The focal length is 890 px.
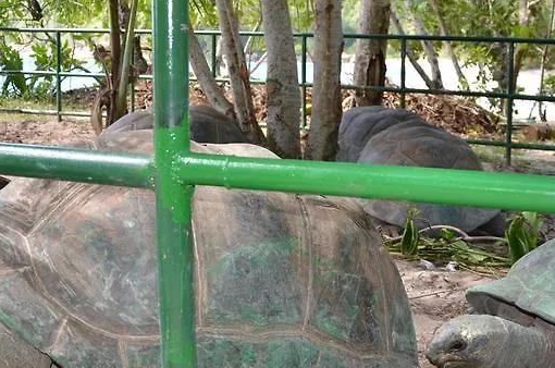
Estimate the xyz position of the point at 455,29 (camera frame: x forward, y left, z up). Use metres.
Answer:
(16.68, -3.34, 2.88)

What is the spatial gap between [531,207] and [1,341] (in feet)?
4.41

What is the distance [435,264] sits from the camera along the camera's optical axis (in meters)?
5.31

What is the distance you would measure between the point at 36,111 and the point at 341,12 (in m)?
5.71

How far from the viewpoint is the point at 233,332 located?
2305mm

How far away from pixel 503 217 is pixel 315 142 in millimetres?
1609

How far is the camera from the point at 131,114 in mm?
6810

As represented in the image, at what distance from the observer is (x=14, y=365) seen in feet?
6.79

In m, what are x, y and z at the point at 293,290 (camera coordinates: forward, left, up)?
(2.40, -0.04, -0.29)

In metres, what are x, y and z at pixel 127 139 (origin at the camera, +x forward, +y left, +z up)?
(2.69, 0.45, 0.13)

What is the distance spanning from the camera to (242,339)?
7.58 ft

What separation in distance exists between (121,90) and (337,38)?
264cm

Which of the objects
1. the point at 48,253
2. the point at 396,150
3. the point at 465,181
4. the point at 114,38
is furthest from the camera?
the point at 114,38

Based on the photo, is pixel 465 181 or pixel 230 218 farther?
pixel 230 218

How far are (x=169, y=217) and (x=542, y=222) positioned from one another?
18.1ft

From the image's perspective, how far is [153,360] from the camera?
2.21 meters

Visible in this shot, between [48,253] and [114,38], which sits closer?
[48,253]

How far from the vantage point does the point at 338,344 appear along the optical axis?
244 cm

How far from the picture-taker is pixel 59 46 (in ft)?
37.3

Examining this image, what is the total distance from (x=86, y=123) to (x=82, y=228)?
30.8 ft

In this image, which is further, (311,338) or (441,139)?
(441,139)

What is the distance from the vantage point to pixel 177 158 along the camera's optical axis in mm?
1583

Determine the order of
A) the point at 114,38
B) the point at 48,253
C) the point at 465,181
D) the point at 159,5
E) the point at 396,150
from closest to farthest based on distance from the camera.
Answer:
the point at 465,181 < the point at 159,5 < the point at 48,253 < the point at 396,150 < the point at 114,38
